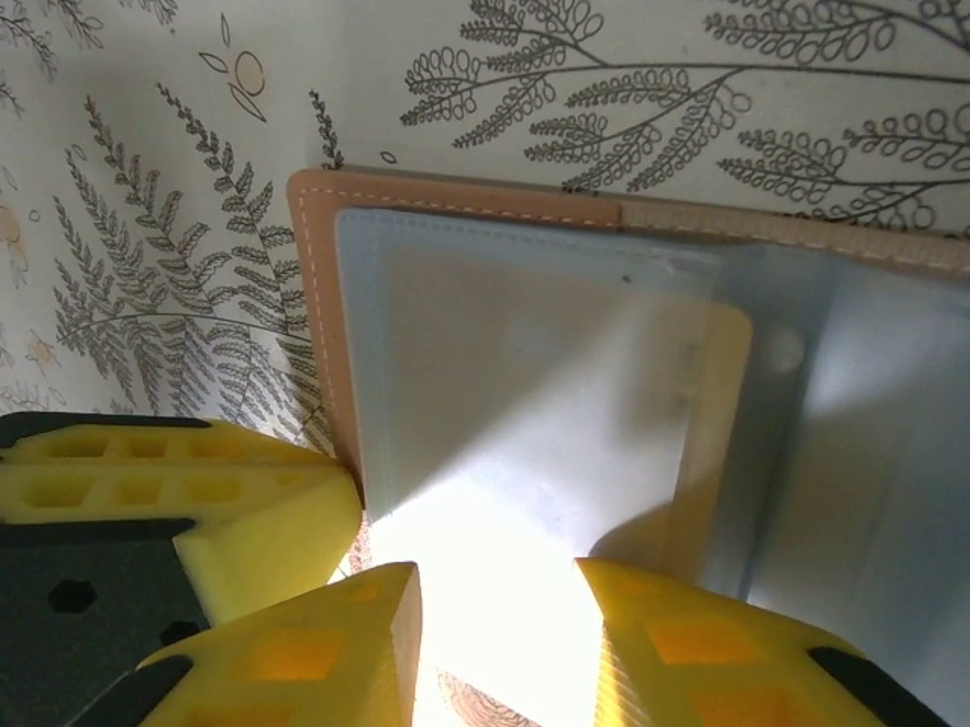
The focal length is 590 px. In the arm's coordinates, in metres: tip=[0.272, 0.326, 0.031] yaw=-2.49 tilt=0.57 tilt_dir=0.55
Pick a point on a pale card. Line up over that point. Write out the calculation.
Pale card: pixel (532, 411)
Spot straight below the gripper: (527, 552)
Offset right in the image ≈ 0.001 m
Offset up in the image ≈ 0.028 m
Image right, in the arm's axes = (cos(yaw), sin(yaw)) = (cos(-2.49), sin(-2.49)) = (-0.795, -0.606)
Image up, in the arm's axes = (-sin(yaw), cos(yaw)) = (0.606, -0.795)
Move = offset right × image right + offset up × image up = 0.001 × (-0.795, -0.606) + 0.028 × (0.606, -0.795) = (0.016, -0.023) m
Target = tip + move = (0.272, 0.326) + (0.016, -0.023) = (0.288, 0.303) m
Distance to move = √(0.016² + (-0.023)²) = 0.028 m
Lined up to begin with (within 0.02 m)? 0.028 ≥ 0.02, so no
